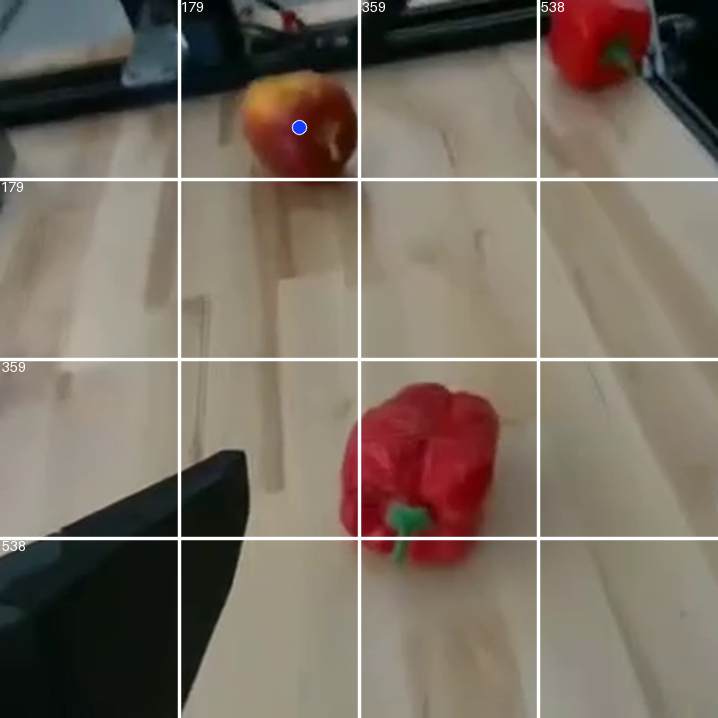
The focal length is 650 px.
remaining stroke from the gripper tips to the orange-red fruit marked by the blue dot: 0.371 metres
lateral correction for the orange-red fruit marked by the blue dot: left
